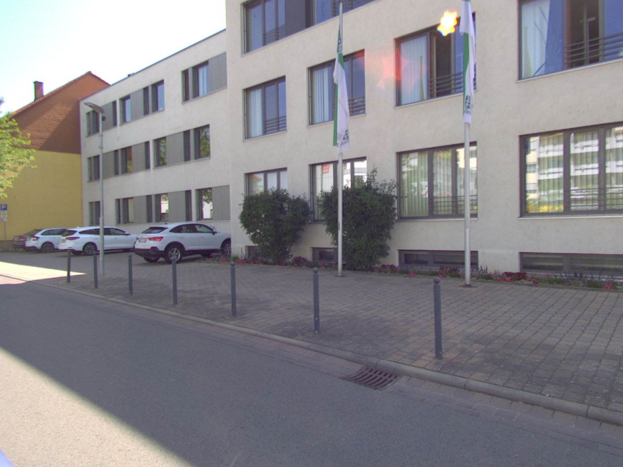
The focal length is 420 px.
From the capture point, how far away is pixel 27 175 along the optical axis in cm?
2971

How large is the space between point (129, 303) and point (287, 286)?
3.49m

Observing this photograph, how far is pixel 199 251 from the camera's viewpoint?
1703 centimetres

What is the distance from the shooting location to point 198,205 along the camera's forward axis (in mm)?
23245

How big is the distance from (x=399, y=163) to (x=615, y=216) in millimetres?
5445

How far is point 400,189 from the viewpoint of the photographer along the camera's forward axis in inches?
492

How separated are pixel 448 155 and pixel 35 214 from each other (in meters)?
29.8

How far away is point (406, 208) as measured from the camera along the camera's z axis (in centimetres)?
1286

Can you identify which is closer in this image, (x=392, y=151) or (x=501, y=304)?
(x=501, y=304)

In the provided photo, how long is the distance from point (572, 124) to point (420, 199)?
428 centimetres

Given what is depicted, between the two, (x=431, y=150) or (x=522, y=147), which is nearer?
(x=522, y=147)

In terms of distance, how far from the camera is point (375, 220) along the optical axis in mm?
11128

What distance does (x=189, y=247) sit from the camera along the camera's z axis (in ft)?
54.8

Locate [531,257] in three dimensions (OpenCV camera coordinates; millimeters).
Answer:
(5614, 592, 10755)

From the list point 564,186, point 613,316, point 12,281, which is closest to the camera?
point 613,316

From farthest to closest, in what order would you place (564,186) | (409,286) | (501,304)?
(564,186) > (409,286) > (501,304)

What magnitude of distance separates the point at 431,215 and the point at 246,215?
5.85 meters

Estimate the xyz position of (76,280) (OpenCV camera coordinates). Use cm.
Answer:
(-688, 134, 1235)

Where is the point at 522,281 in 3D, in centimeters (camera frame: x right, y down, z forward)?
(459, 102, 915)

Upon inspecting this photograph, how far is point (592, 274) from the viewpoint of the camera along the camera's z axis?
932 centimetres

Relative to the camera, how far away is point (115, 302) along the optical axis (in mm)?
8792

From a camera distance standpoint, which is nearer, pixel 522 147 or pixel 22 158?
pixel 522 147

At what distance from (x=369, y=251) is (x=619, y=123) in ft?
20.5
